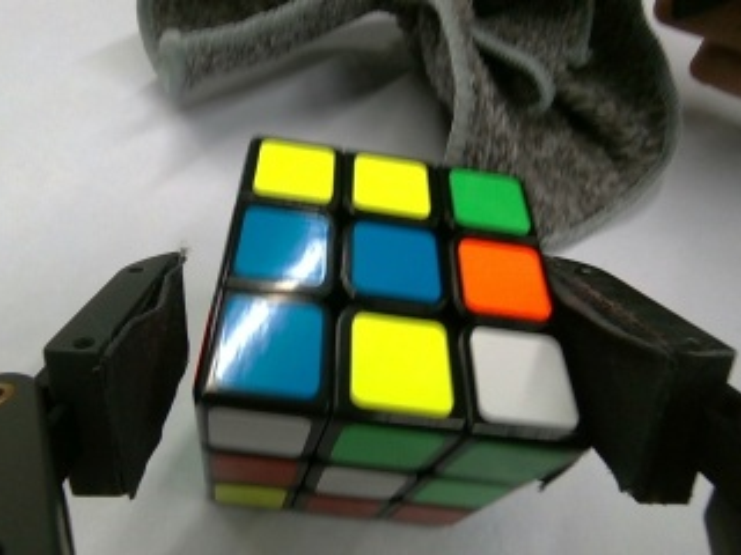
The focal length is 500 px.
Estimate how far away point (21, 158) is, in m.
0.166
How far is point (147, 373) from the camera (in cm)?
7.7
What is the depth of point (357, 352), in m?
0.070
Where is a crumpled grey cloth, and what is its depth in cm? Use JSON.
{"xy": [531, 93], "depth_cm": 17.3}
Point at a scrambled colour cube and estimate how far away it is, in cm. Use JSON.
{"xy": [383, 336], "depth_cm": 7.2}
